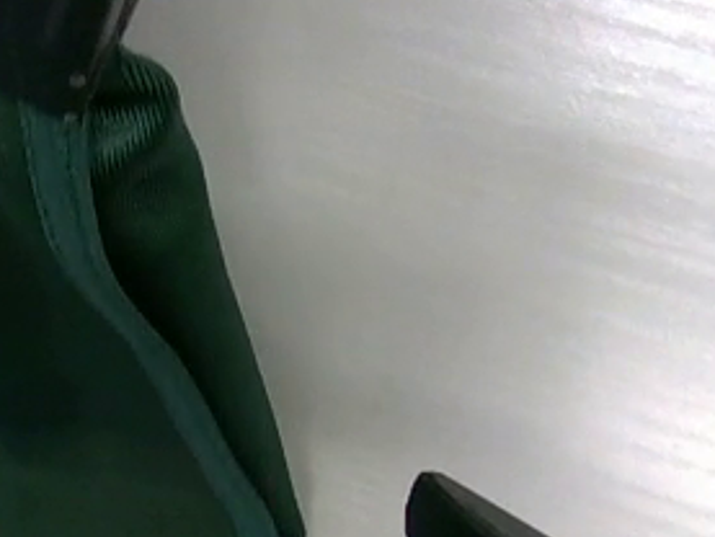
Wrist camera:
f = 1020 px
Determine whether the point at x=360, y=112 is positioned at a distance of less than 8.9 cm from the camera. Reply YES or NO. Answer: NO
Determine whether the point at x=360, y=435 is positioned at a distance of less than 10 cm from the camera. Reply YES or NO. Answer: NO
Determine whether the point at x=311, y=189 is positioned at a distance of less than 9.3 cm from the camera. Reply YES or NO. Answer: NO
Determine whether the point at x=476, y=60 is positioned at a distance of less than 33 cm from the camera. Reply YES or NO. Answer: YES
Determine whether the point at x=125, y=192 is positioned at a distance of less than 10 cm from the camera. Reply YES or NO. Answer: NO
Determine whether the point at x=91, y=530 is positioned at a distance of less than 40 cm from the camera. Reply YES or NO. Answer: YES
